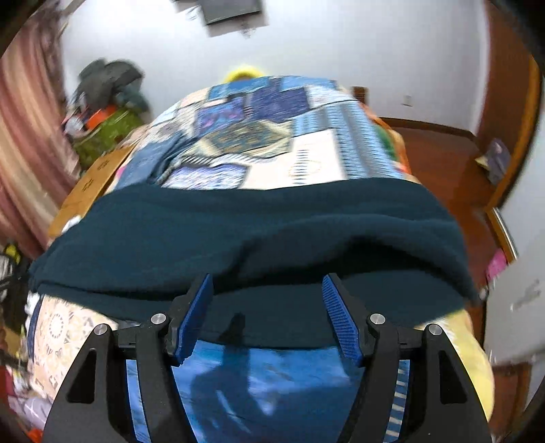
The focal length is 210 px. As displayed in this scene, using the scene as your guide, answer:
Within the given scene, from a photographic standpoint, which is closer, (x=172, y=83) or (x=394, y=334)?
(x=394, y=334)

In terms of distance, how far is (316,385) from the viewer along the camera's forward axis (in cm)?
10.7

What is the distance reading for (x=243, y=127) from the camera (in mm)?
464

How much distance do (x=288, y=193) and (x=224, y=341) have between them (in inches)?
6.86

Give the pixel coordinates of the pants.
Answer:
(238, 232)

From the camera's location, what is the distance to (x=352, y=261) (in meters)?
0.156

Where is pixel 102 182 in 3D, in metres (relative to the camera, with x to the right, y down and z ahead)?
(-0.645, -0.171, 0.628)

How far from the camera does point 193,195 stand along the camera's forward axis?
272 millimetres

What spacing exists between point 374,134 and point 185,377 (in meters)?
0.458

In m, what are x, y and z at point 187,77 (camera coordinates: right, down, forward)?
(-0.598, -1.132, 1.228)

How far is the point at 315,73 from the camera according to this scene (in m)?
1.165

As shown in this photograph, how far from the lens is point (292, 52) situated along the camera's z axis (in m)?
1.058

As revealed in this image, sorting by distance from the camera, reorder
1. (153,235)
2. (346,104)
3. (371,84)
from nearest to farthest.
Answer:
(153,235)
(346,104)
(371,84)

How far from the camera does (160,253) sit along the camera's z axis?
20.2 cm

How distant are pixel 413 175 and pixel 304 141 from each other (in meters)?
1.056

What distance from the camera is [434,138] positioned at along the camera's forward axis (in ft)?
4.030

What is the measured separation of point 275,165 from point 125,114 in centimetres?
169.0

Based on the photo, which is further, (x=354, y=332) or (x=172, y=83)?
(x=172, y=83)
